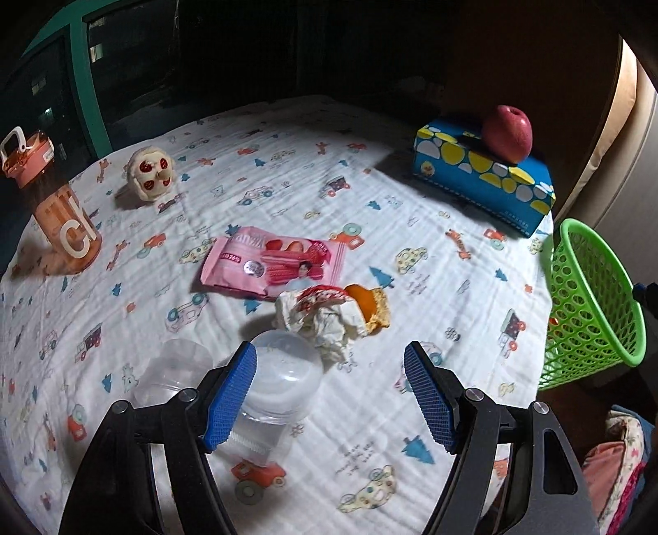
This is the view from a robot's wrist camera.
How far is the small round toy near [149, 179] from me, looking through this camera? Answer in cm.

27.6 cm

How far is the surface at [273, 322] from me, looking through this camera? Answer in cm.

21.5 cm

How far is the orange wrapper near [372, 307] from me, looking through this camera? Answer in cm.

20.1 cm

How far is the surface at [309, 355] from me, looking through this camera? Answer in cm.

16.5 cm

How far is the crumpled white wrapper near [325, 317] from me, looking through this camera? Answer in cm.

15.5 cm

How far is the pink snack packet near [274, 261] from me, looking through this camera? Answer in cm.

23.8 cm

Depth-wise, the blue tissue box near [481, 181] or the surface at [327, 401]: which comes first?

The surface at [327, 401]

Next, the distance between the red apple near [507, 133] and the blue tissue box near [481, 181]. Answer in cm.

8.3 cm

